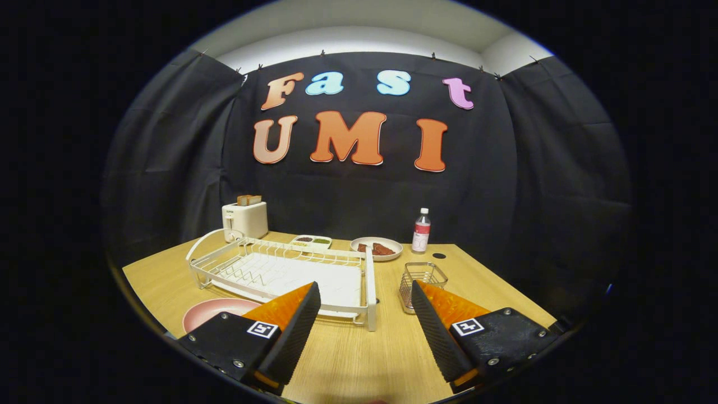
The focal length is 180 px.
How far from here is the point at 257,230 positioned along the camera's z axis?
0.65 metres

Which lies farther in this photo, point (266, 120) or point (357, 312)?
point (266, 120)

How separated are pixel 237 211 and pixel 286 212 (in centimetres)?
35.0

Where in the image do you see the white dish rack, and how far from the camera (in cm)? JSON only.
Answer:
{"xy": [281, 272], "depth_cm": 42.2}

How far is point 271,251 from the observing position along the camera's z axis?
555 mm

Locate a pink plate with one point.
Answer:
[211,312]

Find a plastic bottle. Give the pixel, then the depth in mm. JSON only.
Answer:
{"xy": [421, 230], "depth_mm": 651}

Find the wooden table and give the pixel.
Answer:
(359,358)

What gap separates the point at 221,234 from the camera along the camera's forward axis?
0.63 m

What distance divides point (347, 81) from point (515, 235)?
4.235 feet

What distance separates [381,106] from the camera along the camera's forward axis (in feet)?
2.50

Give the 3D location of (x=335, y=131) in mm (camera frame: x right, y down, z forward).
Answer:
(-132, -424, 795)

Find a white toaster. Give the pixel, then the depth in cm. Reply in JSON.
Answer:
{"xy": [245, 218], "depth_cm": 55.7}

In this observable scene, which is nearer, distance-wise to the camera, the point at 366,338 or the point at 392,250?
the point at 366,338

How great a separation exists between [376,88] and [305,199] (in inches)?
29.37

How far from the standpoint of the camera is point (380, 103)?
2.484ft

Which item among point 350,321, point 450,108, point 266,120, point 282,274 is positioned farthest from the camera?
point 266,120

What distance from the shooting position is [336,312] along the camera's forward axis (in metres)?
0.29

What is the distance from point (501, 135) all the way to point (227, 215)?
134.5 centimetres

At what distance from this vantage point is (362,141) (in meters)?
0.80

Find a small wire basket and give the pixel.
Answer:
(408,289)

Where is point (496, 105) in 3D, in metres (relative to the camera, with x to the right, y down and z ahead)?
(0.771, -0.688, 0.672)

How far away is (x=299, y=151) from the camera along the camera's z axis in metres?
0.82
